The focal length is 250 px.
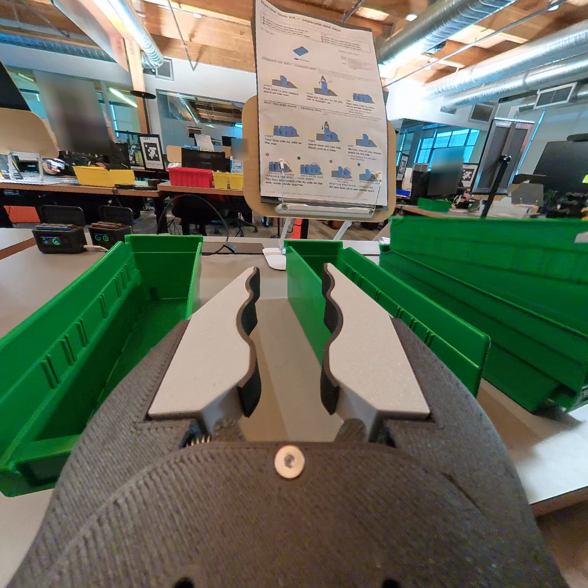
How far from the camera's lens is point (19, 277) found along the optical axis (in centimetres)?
42.3

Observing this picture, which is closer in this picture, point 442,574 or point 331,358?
point 442,574

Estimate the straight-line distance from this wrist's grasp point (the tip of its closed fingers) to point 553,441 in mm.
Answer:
296

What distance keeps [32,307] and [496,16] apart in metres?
6.415

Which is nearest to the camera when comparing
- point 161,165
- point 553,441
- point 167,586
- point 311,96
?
point 167,586

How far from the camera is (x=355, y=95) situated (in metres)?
0.538

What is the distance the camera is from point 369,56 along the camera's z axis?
57.4 centimetres

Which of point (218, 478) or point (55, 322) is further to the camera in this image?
point (55, 322)

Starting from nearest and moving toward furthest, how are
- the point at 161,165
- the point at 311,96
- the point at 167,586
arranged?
the point at 167,586 < the point at 311,96 < the point at 161,165

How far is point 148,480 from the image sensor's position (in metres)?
0.047

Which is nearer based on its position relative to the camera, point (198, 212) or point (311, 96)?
point (311, 96)

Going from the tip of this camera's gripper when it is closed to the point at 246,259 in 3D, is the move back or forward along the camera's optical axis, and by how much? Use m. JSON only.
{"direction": "forward", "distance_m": 0.451}

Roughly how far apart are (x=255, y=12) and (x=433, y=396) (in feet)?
2.477

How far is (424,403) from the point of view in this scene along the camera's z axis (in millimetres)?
65

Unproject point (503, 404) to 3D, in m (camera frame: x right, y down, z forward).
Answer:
(0.226, 0.119, 0.266)

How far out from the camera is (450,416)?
0.205 ft

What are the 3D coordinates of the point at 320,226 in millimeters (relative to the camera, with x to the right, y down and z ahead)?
(509, -1319, 4797)

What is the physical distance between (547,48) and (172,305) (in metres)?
6.482

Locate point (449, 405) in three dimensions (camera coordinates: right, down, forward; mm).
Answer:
(41, 29, 65)

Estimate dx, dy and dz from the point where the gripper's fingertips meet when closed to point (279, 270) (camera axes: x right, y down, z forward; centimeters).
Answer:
(-3.4, -4.0, 40.8)

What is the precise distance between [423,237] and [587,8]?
267.10 inches

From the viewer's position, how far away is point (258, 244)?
735mm

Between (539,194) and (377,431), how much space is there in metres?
4.451

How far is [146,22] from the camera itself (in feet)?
15.183

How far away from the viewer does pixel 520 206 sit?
9.120 ft

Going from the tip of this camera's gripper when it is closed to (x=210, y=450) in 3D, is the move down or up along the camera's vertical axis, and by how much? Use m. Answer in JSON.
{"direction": "down", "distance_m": 0.047}
